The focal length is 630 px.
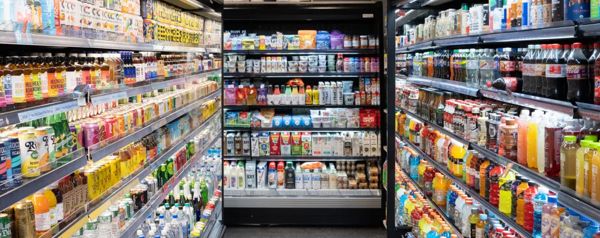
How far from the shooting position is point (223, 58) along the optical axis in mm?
6842

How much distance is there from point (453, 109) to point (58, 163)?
2.43m

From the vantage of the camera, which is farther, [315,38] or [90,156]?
[315,38]

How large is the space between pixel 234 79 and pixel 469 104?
4.15 m

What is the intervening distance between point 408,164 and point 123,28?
296 cm

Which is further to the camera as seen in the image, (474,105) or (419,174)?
(419,174)

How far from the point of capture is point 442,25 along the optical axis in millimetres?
4113

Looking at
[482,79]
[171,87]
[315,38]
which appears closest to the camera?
[482,79]

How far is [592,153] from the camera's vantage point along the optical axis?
2.24 meters

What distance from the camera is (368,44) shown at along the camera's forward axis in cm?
701

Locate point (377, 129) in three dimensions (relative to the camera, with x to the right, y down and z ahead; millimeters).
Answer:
(881, 115, 7080)

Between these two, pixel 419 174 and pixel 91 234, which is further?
pixel 419 174

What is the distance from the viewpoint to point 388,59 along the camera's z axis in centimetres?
532

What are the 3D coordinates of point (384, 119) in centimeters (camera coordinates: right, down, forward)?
(94, 1, 695)

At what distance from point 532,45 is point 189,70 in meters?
2.48

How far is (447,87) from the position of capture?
3879mm

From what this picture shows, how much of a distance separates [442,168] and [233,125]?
3.50m

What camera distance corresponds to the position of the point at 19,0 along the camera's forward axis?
2.16 meters

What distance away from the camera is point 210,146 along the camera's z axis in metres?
5.64

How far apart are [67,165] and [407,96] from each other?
3.44 metres

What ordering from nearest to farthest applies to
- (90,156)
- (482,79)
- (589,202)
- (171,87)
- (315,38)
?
(589,202) < (90,156) < (482,79) < (171,87) < (315,38)

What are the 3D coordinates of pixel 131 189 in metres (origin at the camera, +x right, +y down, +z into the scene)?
(-0.93, 0.39, 3.53)

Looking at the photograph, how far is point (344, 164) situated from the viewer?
727 centimetres
